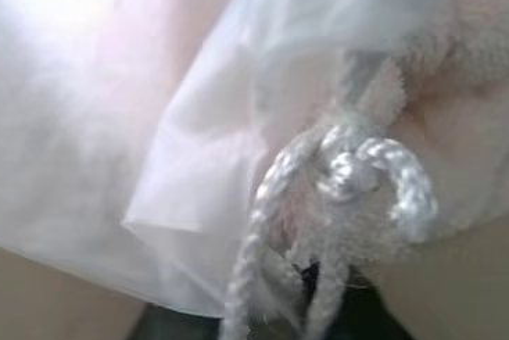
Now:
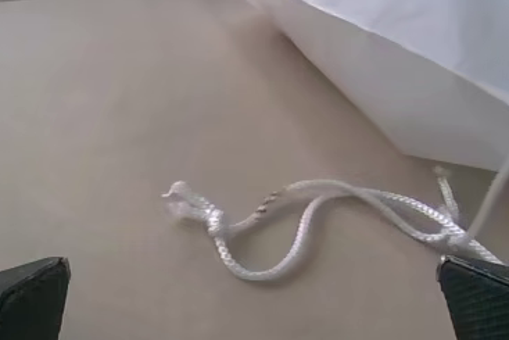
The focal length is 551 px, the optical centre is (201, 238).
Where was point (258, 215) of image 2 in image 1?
out of view
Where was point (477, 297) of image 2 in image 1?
on the gripper
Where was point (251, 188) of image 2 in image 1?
out of view
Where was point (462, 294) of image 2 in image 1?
on the gripper
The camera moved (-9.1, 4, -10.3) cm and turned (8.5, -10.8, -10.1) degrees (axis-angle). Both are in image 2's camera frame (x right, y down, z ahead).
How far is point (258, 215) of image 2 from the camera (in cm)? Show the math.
Same point in image 1: out of view, so can't triangulate
Depth ≈ 17.4 cm
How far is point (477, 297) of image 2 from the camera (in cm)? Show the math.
Same point in image 1: it moves with the camera, so can't triangulate
Depth ≈ 9.0 cm
